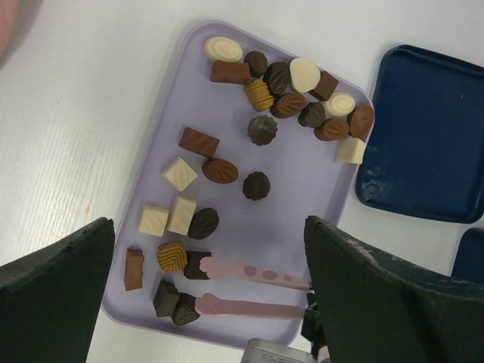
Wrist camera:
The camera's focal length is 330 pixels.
[request] Is the dark blue lid at (435, 136) on the gripper's right or left side?
[reply] right
[request] Is the lilac tray at (296, 190) leftwards compared to the claw?
[reply] no
[request] how far is the lilac tray at (296, 190) in front of gripper along the direction its pointing
[reply] 13.7cm
[request] what's the forward distance to the dark blue lid at (435, 136) from the fingertips along the approach axis
[reply] 20.7cm
